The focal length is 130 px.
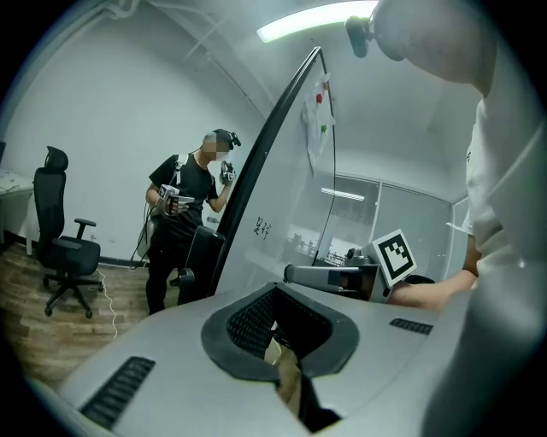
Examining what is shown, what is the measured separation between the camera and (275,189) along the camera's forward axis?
20.7 centimetres

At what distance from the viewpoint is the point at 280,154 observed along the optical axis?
0.190 m

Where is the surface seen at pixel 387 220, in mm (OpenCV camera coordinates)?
(1598, 4, 1462)

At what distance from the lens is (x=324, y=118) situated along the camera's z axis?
1.107 feet

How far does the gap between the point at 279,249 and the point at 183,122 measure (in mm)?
2173

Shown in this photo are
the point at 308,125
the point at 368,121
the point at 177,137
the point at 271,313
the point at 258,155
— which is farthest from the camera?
the point at 368,121

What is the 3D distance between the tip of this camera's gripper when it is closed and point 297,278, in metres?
0.079

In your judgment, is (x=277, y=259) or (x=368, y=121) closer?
(x=277, y=259)

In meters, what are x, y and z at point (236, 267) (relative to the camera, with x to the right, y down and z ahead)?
(-0.053, 0.068, 0.174)

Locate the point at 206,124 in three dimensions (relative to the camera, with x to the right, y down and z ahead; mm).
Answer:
(-1029, -1488, 1590)

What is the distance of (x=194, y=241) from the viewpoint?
0.402 ft

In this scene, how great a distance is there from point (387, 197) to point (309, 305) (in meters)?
2.214

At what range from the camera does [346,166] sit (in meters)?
1.850

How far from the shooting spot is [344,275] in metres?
0.155

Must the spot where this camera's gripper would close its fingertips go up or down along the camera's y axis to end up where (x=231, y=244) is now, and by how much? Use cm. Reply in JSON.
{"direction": "up", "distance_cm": 2.4}

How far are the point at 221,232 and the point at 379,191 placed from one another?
220.6 centimetres

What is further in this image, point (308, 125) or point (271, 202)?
point (308, 125)

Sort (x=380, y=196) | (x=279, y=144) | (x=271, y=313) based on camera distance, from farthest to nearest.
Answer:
(x=380, y=196)
(x=279, y=144)
(x=271, y=313)

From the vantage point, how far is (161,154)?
4.157 feet

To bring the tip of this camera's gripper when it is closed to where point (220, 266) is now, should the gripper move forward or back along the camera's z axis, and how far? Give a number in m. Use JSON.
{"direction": "forward", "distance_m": 0.036}

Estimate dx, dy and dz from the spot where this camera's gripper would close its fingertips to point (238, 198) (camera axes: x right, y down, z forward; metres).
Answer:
(-0.048, -0.079, 0.035)

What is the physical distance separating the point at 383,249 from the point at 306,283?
4.60 inches

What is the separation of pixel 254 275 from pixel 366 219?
1.939m

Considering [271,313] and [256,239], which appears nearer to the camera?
[271,313]

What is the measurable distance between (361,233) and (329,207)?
0.960 m

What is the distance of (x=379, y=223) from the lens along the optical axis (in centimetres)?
150.3

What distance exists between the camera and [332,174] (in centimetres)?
75.2
